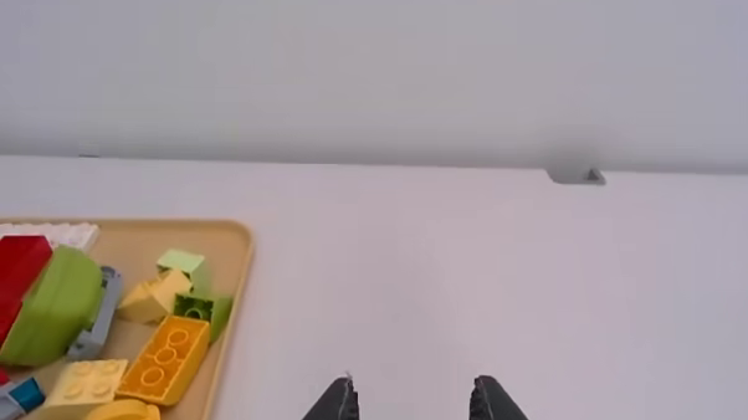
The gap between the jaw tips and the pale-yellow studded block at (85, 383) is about 0.299 m.
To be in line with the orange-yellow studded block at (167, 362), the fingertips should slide 0.164 m to the left.
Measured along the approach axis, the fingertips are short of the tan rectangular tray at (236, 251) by 0.312 m.
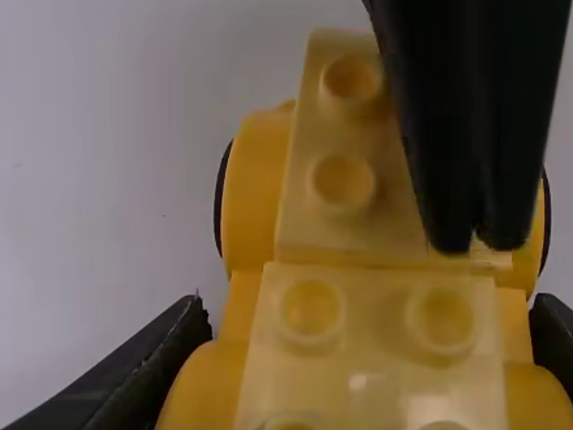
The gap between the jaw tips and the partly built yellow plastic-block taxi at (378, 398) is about 0.033 m.
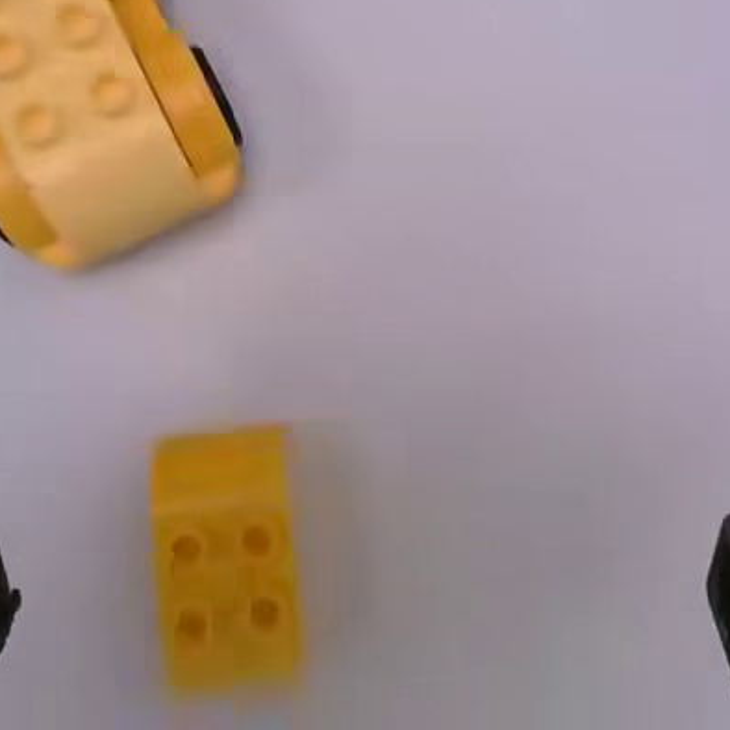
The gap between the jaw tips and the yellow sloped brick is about 0.075 m.
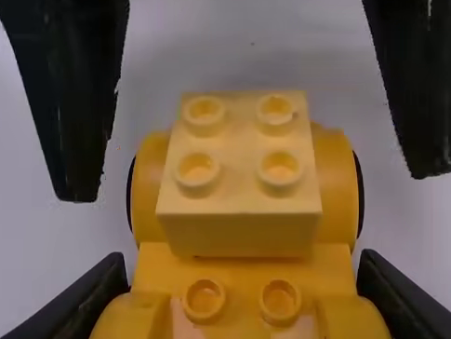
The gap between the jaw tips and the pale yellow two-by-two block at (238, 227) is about 0.031 m.
